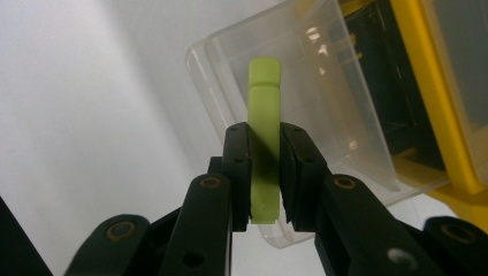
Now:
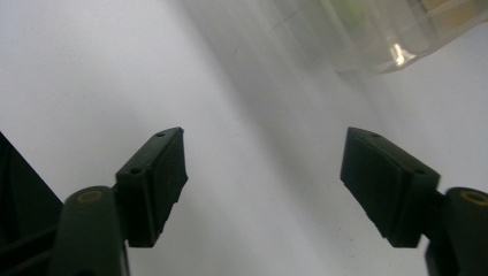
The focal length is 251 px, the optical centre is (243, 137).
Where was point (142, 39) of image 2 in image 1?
[126, 128]
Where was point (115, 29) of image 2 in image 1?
[105, 117]
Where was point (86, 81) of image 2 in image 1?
[74, 152]
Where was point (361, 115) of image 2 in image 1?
hidden
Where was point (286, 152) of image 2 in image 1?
hidden
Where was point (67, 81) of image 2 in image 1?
[57, 150]
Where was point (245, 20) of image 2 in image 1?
[211, 127]
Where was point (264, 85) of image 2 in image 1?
hidden
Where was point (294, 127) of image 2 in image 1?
hidden
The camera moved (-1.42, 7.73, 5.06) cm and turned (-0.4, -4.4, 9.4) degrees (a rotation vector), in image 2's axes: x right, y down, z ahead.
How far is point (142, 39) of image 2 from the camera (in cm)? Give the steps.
Same point in image 1: (126, 128)
Lens distortion: small
Without the rotation = (126, 128) rotated by (0.4, 4.4, -9.4) degrees = (149, 144)
Disparity in y = 144 - 39 = 105 px
Pixels from centre = 144 - 137 = 7 px
Depth = (focal length * move down - pixels from centre * move ahead) / disparity = (251 * 7.73 - 7 * 5.06) / 105 = (1940.23 - 35.42) / 105 = 1904.81 / 105 = 18.1 cm
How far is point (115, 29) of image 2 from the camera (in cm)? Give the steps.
Same point in image 1: (105, 117)
Lens distortion: small
Without the rotation = (105, 117) rotated by (0.4, 4.4, -9.4) degrees = (128, 136)
Disparity in y = 136 - 29 = 107 px
Pixels from centre = 136 - 137 = -1 px
Depth = (focal length * move down - pixels from centre * move ahead) / disparity = (251 * 7.73 - (-1) * 5.06) / 107 = (1940.23 - (-5.06)) / 107 = 1945.29 / 107 = 18.2 cm
